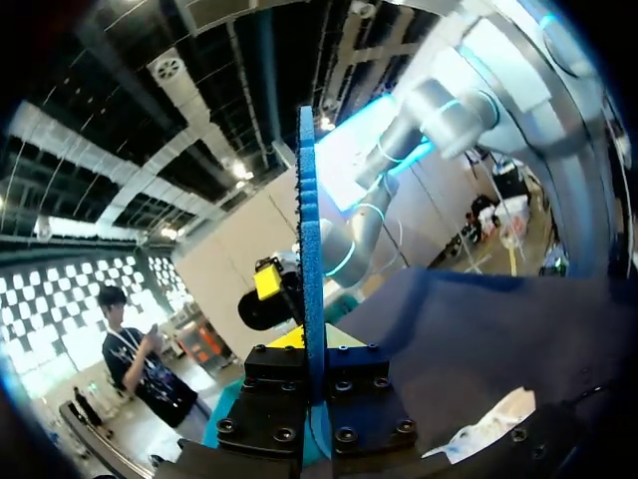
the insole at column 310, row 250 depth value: 0.08 m
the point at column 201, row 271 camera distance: 2.27 m
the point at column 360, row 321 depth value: 0.83 m
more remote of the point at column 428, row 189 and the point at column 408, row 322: the point at column 428, row 189
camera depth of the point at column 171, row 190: 4.70 m
